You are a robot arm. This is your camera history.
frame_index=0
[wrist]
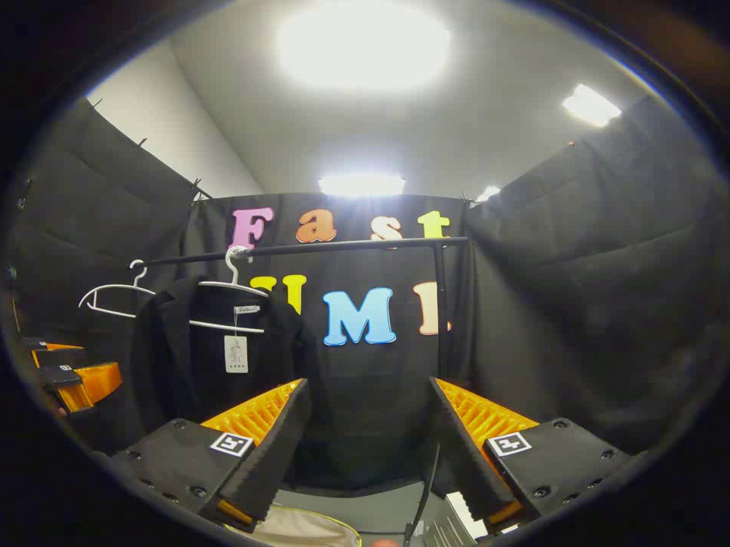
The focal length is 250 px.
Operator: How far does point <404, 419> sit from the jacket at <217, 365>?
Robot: 87.5 centimetres
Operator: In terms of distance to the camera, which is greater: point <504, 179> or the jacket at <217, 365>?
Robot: Point <504, 179>
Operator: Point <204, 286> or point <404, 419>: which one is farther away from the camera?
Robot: Point <404, 419>
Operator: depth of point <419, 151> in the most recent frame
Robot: 255.9 centimetres
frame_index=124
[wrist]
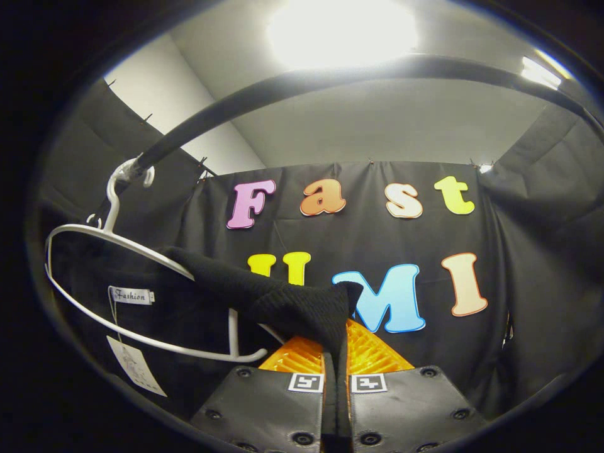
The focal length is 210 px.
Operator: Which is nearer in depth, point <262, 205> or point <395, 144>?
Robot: Point <262, 205>
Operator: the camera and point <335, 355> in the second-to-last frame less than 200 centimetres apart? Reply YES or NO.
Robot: YES
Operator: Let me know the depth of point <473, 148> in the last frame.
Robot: 184.5 centimetres
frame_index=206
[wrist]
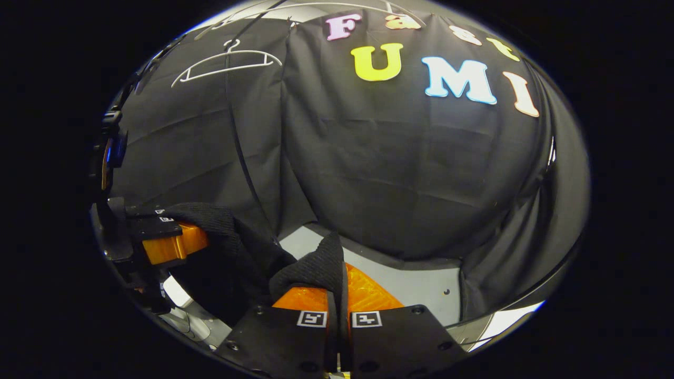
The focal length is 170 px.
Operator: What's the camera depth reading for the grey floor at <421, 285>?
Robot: 70.2 centimetres
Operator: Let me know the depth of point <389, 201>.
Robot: 81.6 centimetres
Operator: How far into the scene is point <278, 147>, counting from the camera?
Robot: 98.9 centimetres
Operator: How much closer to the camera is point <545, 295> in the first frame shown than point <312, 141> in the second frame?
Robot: 191.3 centimetres
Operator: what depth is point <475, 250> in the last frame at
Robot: 66.1 centimetres
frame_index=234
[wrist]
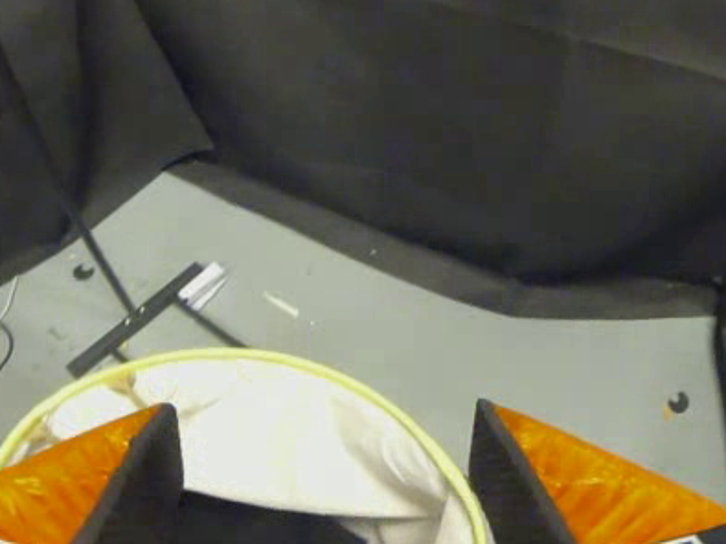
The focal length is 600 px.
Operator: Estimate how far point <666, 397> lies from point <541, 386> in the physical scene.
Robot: 21.8 centimetres
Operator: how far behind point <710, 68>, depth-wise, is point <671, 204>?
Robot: 18.2 centimetres
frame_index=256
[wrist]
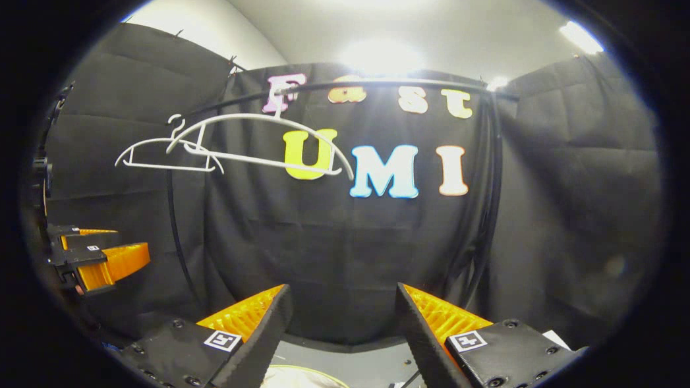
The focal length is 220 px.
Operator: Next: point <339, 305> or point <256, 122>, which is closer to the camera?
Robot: Point <339, 305>
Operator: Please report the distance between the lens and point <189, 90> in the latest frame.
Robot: 88.8 centimetres
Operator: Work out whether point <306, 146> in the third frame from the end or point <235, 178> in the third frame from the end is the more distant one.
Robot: Point <306, 146> in the third frame from the end
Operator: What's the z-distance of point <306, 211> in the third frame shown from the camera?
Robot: 126.8 centimetres
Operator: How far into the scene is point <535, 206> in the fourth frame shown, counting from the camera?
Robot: 93.2 centimetres
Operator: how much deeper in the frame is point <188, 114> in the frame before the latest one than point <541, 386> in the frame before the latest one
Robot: 31.8 centimetres
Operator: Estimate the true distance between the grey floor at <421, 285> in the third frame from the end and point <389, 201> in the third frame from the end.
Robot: 55.6 centimetres
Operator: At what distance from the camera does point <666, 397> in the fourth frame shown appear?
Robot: 85.5 centimetres
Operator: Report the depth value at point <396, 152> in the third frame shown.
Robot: 71.5 centimetres
